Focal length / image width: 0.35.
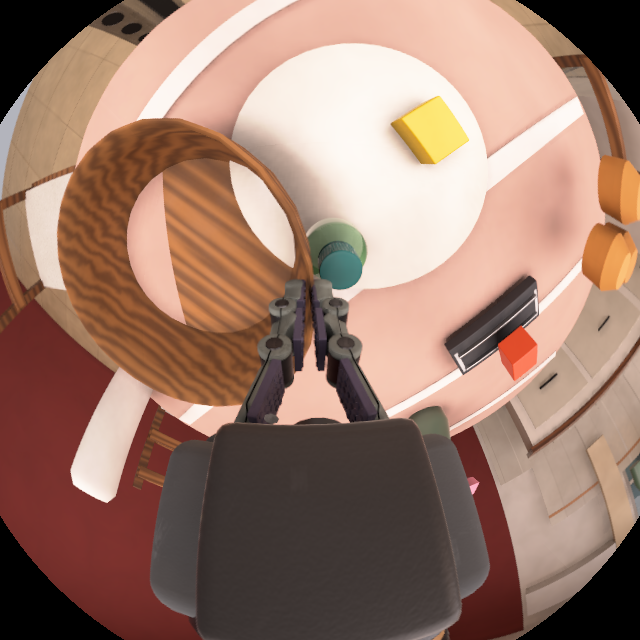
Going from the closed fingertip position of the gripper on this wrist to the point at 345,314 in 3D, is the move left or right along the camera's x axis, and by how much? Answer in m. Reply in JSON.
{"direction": "right", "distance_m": 0.021}

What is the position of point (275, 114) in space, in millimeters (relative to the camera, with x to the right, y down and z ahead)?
(-38, -177, 135)

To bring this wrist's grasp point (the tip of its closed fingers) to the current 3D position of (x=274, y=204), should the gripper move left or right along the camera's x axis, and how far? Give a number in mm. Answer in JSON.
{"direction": "left", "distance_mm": 35}

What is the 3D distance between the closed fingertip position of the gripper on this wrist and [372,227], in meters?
0.121

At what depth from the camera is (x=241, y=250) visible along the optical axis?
233 millimetres

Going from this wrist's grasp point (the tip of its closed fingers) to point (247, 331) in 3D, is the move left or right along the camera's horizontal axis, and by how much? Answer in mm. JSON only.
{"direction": "left", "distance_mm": 91}

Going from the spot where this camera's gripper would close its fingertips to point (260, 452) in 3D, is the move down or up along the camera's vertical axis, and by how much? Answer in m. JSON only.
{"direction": "down", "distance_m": 0.025}

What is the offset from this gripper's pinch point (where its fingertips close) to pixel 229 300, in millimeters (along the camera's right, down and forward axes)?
(-108, -17, 132)

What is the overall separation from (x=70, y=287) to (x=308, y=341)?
0.282 m

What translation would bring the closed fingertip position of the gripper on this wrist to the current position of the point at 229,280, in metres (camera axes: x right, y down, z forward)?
(-0.102, -0.040, 0.115)

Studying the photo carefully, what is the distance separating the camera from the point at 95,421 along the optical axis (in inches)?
8.80

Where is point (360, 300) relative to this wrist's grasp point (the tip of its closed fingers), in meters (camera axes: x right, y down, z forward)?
(0.059, -0.017, 0.149)

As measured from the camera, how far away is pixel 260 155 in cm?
15.8

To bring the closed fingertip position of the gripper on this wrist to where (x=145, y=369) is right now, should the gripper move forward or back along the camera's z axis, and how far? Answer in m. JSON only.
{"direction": "forward", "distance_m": 0.092}

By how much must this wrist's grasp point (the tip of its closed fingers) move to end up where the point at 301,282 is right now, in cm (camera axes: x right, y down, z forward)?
(-0.5, -1.6, 0.1)

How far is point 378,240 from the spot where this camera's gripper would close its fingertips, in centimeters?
12.3

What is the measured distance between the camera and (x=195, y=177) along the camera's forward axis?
18.0 centimetres

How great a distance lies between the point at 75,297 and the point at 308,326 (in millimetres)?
280

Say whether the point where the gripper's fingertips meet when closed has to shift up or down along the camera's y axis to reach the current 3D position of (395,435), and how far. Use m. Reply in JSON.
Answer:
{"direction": "down", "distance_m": 0.024}

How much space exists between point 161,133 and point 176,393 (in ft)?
0.915
